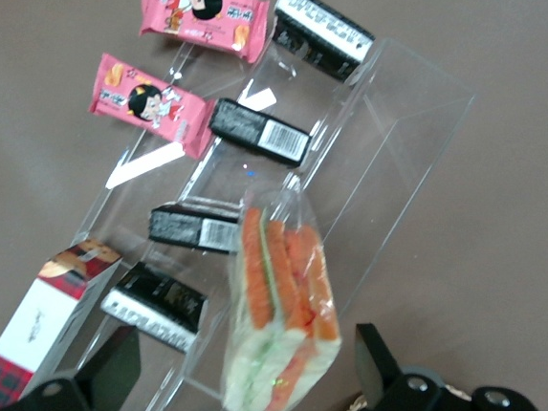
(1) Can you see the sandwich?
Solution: Yes
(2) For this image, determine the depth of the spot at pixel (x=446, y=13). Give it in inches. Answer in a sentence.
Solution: The camera is 15.7 in from the spot at pixel (x=446, y=13).
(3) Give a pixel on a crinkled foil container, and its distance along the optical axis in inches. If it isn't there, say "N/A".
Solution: N/A
